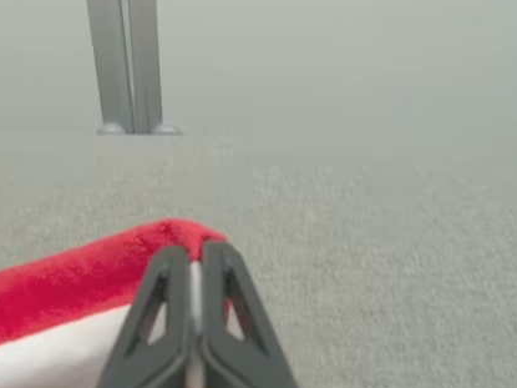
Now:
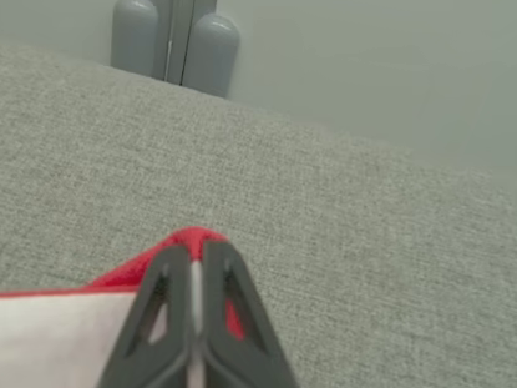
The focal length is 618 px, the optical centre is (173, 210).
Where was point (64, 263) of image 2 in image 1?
[114, 177]
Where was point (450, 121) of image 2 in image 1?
[337, 152]
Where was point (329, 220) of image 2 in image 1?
[227, 149]
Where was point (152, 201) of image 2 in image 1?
[145, 156]
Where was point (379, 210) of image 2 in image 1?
[250, 143]
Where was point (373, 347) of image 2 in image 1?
[249, 177]
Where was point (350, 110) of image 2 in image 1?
[270, 162]
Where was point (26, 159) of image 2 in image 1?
[85, 154]
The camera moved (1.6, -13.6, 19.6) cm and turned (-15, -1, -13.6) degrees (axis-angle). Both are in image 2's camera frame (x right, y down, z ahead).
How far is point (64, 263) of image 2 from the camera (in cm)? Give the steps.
Match in image 1: (114, 177)
Lens distortion: small
Corrected for the turn = (114, 177) rotated by (15, 1, 13.6) degrees = (152, -2)
Disparity in y = -2 - 263 = -265 px
Pixels from centre = -2 - 210 = -212 px
Depth = (focal length * move down - pixels from centre * move ahead) / disparity = (618 * (-13.6) - (-212) * 19.6) / (-265) = (-8404.8 - (-4155.2)) / (-265) = -4249.6 / (-265) = 16.0 cm
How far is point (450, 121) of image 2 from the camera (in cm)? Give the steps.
Match in image 1: (337, 152)
Lens distortion: small
Corrected for the turn = (337, 152) rotated by (15, 1, 13.6) degrees = (387, 27)
Disparity in y = 27 - 121 = -94 px
Pixels from centre = 27 - 210 = -183 px
Depth = (focal length * move down - pixels from centre * move ahead) / disparity = (618 * (-13.6) - (-183) * 19.6) / (-94) = (-8404.8 - (-3586.8)) / (-94) = -4818 / (-94) = 51.3 cm
